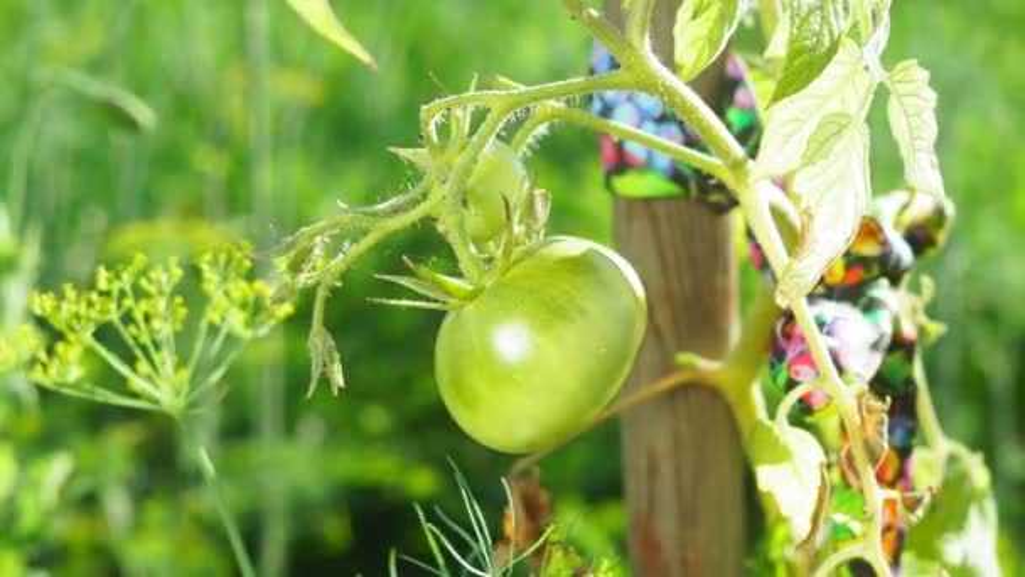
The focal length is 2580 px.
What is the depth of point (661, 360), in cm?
89.4
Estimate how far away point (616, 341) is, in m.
0.691
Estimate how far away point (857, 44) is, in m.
0.687
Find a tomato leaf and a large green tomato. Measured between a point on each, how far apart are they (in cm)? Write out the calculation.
Tomato leaf: at (828, 203), depth ~ 67.5 cm
Large green tomato: at (542, 345), depth ~ 68.3 cm
Gap in the image plane ~ 8.4 cm
Depth gap = 68.3 - 67.5 = 0.8 cm
Total distance = sqrt(gap in the image plane**2 + depth gap**2) = sqrt(8.4**2 + 0.8**2) = 8.4 cm
